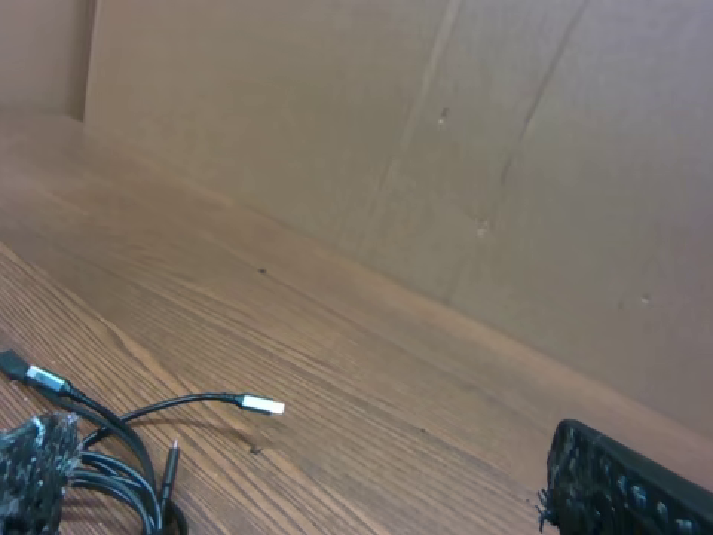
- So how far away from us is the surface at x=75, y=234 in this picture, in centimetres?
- Approximately 52.2 centimetres.
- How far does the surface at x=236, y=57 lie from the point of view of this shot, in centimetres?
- Close to 73.6 centimetres.
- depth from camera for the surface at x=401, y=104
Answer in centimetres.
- Depth: 63.7 centimetres.
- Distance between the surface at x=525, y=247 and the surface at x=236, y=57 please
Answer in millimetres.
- Straight line: 512 millimetres.
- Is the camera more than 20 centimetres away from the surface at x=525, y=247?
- Yes.
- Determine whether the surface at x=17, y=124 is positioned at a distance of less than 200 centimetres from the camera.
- Yes.
